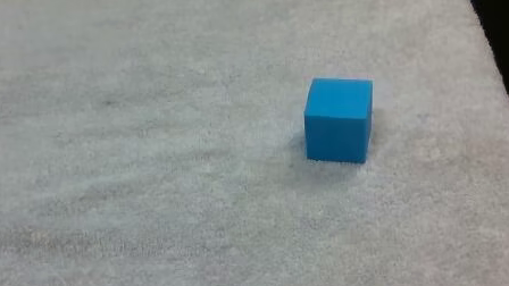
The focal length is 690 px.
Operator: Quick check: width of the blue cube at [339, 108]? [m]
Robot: 0.042 metres.
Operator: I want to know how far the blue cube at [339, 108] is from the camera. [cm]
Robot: 44.5 centimetres.
